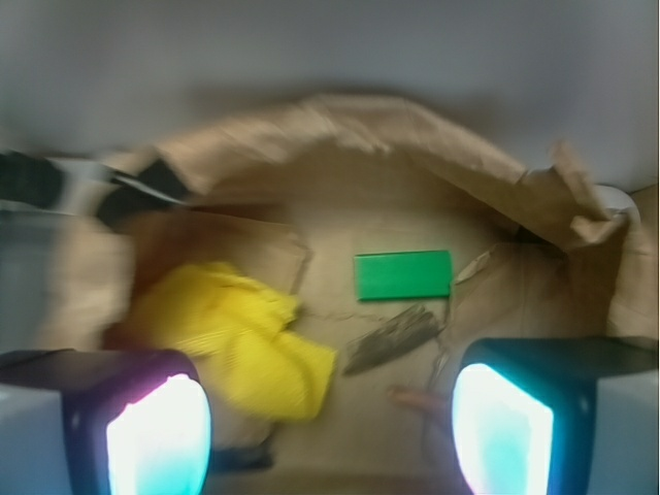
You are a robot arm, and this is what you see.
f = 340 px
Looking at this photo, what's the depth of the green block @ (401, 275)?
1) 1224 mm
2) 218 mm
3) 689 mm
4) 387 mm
2
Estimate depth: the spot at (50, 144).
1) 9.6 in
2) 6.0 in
1
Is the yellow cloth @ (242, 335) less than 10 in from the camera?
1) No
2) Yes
2
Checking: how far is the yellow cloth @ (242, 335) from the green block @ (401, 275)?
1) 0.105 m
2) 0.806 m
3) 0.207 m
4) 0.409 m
1
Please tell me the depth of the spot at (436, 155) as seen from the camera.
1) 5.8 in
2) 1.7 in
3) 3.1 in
1
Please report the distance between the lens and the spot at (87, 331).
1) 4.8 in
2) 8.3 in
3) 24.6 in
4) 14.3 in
1
